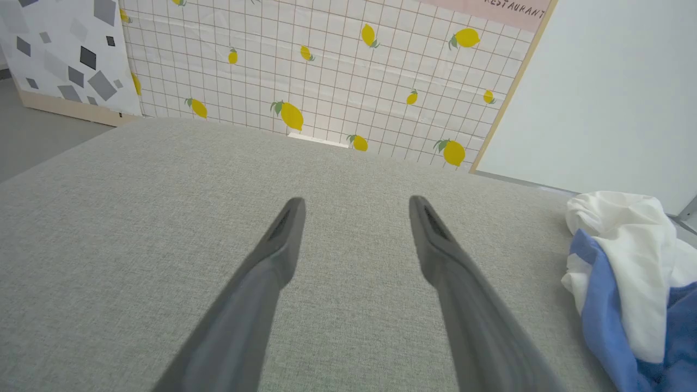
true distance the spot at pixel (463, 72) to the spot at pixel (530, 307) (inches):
30
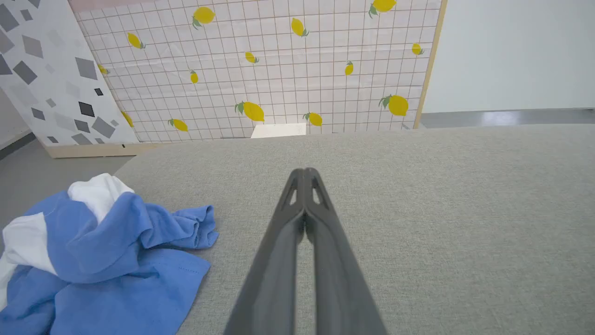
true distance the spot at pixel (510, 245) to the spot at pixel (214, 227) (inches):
12
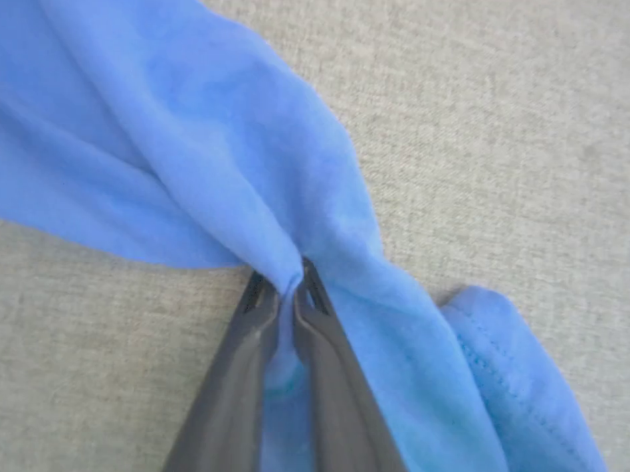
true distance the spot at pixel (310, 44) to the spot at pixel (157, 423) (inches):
5
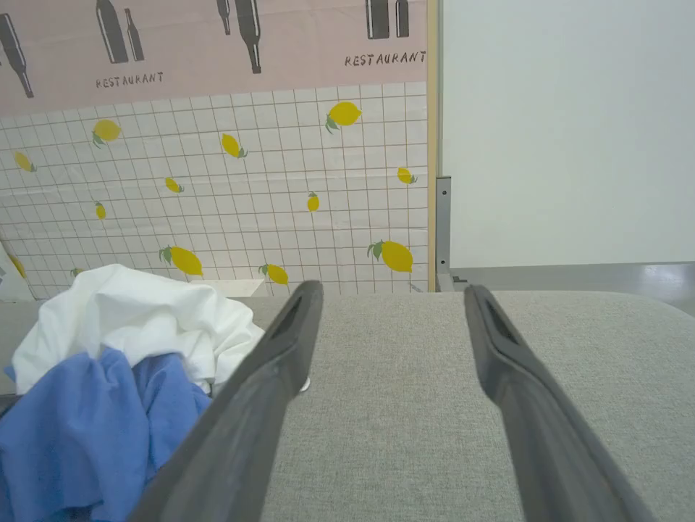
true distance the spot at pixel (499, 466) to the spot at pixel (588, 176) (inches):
38
